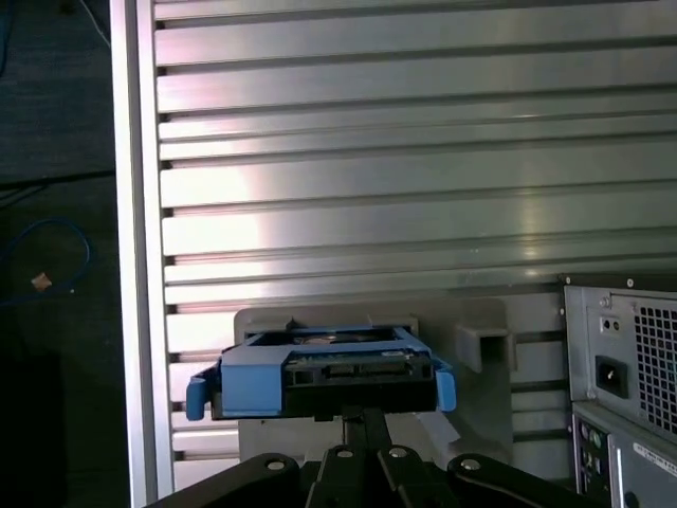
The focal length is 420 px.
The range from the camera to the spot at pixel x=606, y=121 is 0.342 m.
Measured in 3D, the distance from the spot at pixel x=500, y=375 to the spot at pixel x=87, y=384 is 1.172 m.
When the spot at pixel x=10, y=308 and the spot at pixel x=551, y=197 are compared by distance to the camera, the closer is the spot at pixel x=551, y=197.
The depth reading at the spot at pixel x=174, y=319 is 0.341 m.
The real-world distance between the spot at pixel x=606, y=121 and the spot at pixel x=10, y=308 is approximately 1.414 m.
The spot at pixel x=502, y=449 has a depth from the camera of 0.330 m.
